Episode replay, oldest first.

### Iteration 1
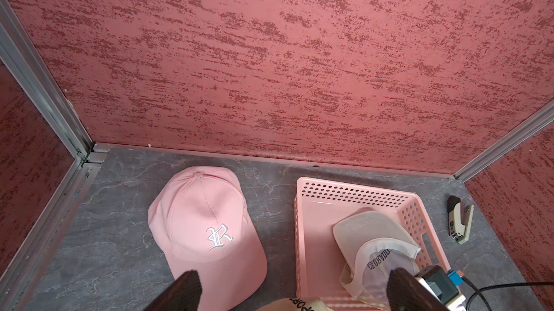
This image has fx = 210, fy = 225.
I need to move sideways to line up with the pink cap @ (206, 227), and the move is 150 mm left.
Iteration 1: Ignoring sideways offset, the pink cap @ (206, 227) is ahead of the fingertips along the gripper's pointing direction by 213 mm.

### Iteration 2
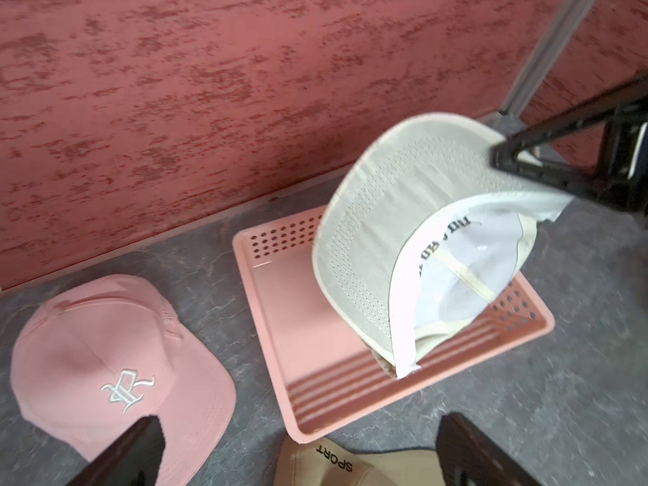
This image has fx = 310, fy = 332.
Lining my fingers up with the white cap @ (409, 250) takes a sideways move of 92 mm right.
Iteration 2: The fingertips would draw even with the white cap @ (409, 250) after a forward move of 168 mm.
